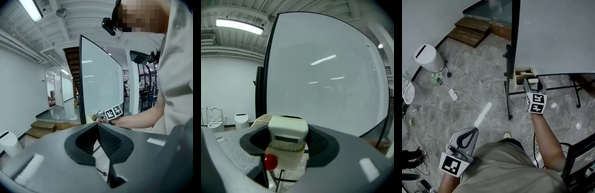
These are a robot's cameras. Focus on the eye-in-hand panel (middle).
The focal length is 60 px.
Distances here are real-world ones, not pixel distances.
distance from the point at (286,70) to the point at (302,95) is roughly nine centimetres
Looking through the camera, the point at (239,120) is about ninety-three centimetres away.
A straight line from the point at (299,68) to the point at (239,120) would be one hundred seventy-seven centimetres long.
